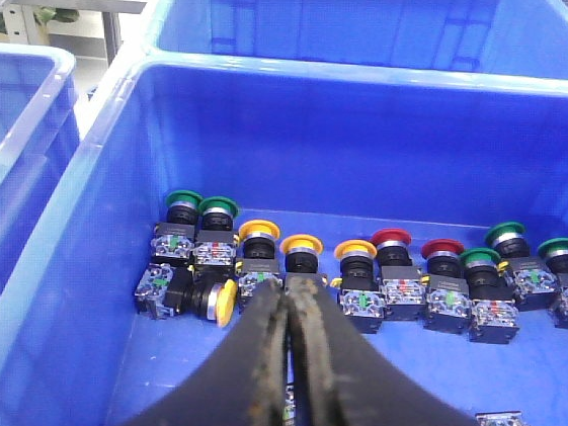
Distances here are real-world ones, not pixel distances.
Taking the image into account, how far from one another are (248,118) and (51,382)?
252 millimetres

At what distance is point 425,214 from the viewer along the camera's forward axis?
501 mm

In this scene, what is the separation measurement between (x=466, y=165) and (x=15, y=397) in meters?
0.387

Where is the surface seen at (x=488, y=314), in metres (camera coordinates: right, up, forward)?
(0.166, -0.082, 0.407)

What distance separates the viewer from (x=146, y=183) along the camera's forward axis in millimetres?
416

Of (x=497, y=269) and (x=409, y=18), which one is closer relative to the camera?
(x=497, y=269)

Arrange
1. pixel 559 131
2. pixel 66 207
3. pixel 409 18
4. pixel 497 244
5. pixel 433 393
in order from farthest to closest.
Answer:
pixel 409 18, pixel 497 244, pixel 559 131, pixel 433 393, pixel 66 207

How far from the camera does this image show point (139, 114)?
1.261 feet

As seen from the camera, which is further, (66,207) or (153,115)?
(153,115)

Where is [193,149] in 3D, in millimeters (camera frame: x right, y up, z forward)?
(-82, 58, 450)

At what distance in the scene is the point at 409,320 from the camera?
43.0 cm

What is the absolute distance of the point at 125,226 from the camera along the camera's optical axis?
0.366 m

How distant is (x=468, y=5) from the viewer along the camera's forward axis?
0.669 meters

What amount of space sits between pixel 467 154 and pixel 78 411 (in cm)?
36.4

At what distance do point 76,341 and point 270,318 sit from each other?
9.13 inches

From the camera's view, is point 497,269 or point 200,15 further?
point 200,15

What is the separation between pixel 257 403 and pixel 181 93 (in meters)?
0.374

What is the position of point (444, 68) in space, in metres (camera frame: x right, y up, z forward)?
(0.236, 0.212, 0.724)

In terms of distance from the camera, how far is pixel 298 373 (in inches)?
3.93

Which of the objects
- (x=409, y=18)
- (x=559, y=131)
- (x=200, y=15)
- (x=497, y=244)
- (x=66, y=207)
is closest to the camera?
(x=66, y=207)

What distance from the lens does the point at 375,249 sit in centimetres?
44.6

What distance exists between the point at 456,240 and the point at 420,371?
0.502 ft

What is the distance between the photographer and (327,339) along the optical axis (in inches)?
3.34
